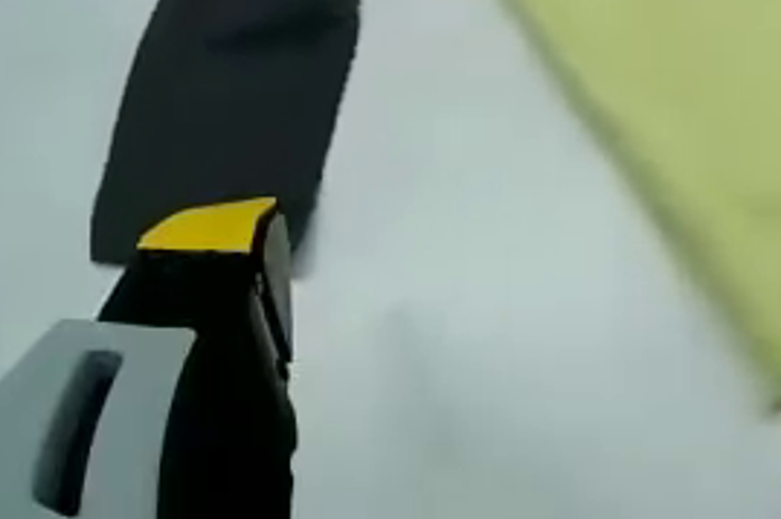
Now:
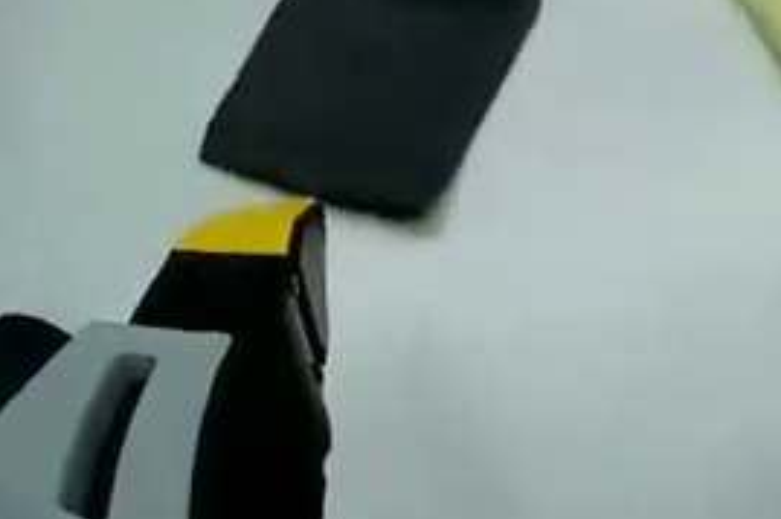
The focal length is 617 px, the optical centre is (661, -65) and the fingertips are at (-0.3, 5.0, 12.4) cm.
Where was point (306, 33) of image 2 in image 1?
[158, 106]
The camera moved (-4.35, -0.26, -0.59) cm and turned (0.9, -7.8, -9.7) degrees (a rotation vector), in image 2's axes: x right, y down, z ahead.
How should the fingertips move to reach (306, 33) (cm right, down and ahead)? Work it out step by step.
Match in image 1: (158, 106)
Lens distortion: too large to triangulate
Depth ~ 19.6 cm
Right of the camera ~ -12.9 cm
Down from the camera ~ 3.5 cm
Offset = (right, down, depth) - fingertips = (-12.9, 3.5, 19.6) - (-0.3, 5.0, 12.4) = (-12.6, -1.5, 7.2) cm
Between the fingers? no
